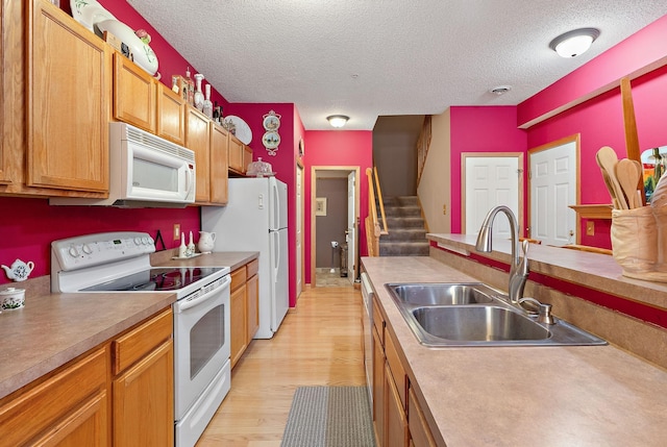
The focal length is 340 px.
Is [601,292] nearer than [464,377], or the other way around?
[464,377]

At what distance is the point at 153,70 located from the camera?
2.12m

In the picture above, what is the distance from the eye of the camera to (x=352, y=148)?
5.60m

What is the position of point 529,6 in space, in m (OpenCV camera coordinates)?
(1.38, -1.52, 2.39)

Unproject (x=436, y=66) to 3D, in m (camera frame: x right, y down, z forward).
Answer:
(0.98, -1.51, 3.27)

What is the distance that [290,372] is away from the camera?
8.85ft

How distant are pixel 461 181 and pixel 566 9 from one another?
236 centimetres

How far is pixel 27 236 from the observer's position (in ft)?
5.12

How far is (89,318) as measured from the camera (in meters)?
1.25

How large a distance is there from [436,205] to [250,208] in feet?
10.0

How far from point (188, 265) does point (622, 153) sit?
3.97 m

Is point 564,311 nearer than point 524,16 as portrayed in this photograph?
Yes

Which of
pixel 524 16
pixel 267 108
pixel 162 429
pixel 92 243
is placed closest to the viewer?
pixel 162 429

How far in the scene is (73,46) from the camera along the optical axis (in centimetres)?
144

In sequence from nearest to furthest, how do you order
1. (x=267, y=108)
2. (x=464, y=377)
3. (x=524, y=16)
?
(x=464, y=377) < (x=524, y=16) < (x=267, y=108)

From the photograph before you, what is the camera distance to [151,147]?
1.93 m

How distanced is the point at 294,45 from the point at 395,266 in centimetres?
200

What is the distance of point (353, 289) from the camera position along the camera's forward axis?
216 inches

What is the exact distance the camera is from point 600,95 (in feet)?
11.1

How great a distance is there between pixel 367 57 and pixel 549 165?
8.83 feet

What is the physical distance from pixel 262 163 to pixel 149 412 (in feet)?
9.30

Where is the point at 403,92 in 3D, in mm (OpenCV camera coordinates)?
(814, -1520, 3945)

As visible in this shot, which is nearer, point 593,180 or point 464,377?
point 464,377
